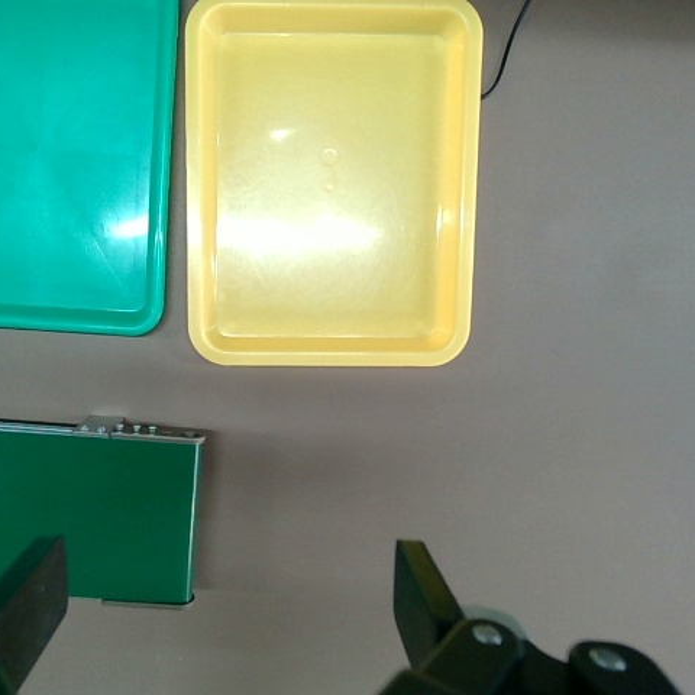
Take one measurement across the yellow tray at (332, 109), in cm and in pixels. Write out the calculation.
Real span ≈ 26.2 cm
Edges: (188, 183), (475, 183)
Span in pixels = 475 - 188 = 287 px
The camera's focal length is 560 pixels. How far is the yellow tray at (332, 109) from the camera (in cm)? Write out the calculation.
Depth = focal length · real span / span in pixels = 560 · 26.2 / 287 = 51.1 cm
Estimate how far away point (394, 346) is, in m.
0.54
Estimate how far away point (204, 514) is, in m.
0.57
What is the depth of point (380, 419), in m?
0.56
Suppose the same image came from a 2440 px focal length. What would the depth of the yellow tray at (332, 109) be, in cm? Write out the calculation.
Depth = focal length · real span / span in pixels = 2440 · 26.2 / 287 = 222.7 cm
